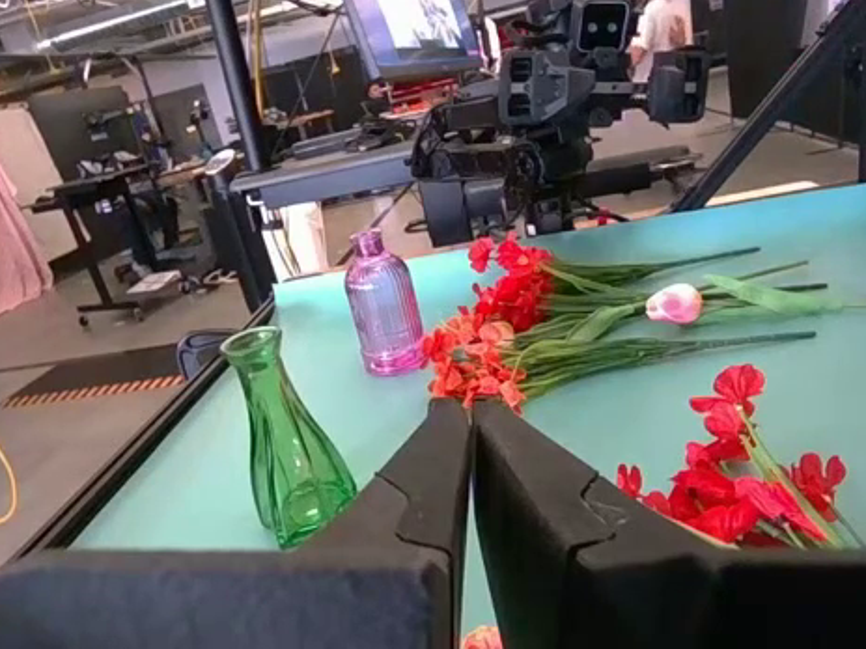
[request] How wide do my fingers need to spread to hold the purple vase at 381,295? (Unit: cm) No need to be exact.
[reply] 6
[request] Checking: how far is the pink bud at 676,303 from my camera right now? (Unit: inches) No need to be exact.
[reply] 19
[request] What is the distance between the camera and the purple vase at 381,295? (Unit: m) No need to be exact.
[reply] 0.53
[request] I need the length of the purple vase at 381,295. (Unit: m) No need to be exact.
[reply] 0.13
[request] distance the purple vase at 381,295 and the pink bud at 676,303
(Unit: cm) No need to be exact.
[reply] 25
